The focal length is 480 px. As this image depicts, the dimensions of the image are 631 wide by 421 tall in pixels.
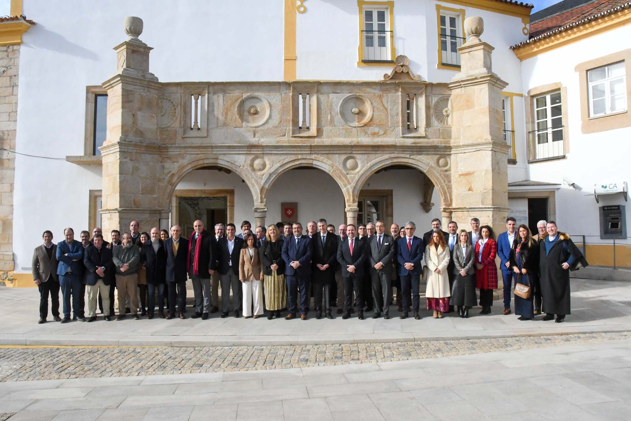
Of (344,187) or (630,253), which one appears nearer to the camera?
(344,187)

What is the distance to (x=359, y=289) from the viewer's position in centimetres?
780

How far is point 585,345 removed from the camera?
600 cm

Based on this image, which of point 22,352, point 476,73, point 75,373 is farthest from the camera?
point 476,73

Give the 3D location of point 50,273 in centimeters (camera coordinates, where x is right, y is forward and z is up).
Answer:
(-434, 791, -103)

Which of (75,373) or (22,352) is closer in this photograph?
(75,373)

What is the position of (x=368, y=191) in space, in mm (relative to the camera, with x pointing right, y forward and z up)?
(1451, 13211, 526)

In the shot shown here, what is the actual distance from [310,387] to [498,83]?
7246 millimetres

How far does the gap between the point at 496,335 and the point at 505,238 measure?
1881mm

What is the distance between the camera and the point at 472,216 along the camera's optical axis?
9125 millimetres

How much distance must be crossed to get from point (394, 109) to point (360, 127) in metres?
0.77

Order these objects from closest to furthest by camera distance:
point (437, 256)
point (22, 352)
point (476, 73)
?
1. point (22, 352)
2. point (437, 256)
3. point (476, 73)

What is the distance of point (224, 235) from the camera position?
8.29 m

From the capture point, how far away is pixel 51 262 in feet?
26.1

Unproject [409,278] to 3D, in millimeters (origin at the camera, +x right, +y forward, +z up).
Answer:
(1512, 7789, -1099)

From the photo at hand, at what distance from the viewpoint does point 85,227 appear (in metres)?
13.0

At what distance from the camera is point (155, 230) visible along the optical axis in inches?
315

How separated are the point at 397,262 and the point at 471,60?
4.38m

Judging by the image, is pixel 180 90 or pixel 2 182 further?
pixel 2 182

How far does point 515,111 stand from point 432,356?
12272mm

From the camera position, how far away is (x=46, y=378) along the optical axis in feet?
17.0

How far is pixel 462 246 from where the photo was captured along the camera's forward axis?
7812mm

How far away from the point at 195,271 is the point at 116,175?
273 cm
